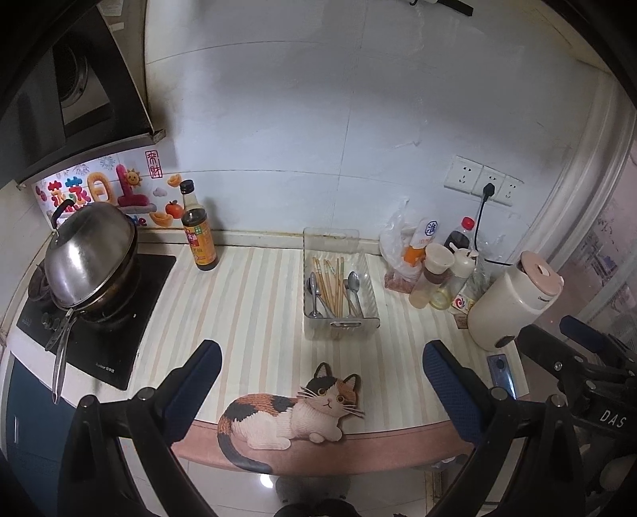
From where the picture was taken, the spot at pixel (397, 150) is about 18.9 inches away.
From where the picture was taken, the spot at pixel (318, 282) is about 24.4 inches away.
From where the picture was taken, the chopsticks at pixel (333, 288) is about 24.0 inches away.
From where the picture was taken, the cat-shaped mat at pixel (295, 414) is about 15.9 inches away.
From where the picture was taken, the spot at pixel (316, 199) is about 23.0 inches away.
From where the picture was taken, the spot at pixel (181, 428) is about 2.6 inches away.
